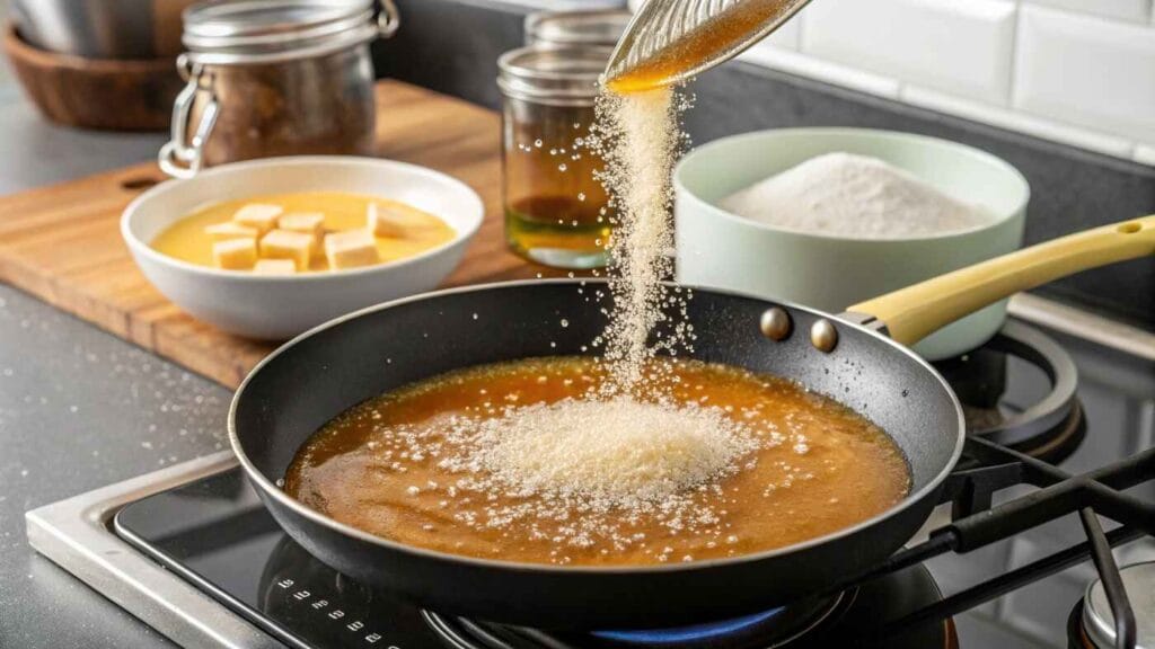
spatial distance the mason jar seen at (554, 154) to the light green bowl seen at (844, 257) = 0.216 m
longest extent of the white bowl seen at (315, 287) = 0.169 m
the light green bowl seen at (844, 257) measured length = 0.158 m
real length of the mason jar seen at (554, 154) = 0.114 m
